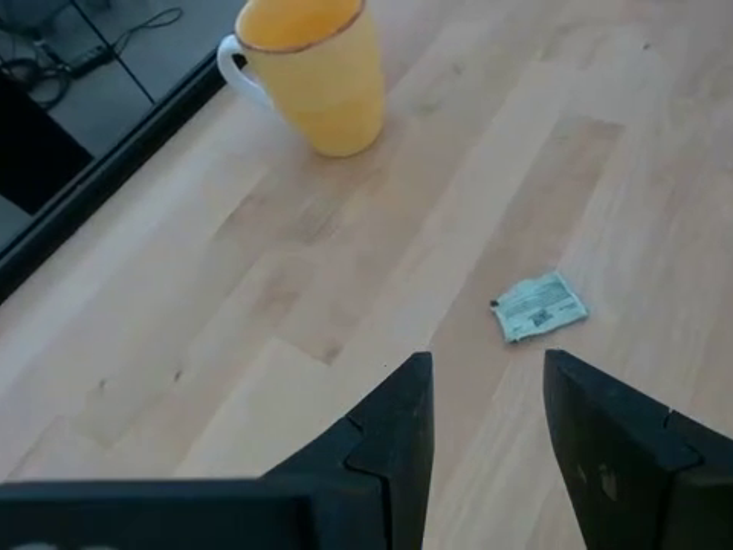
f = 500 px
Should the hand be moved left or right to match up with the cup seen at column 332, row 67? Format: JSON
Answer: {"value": "left"}
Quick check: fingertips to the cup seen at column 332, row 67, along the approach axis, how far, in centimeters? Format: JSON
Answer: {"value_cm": 23.6}
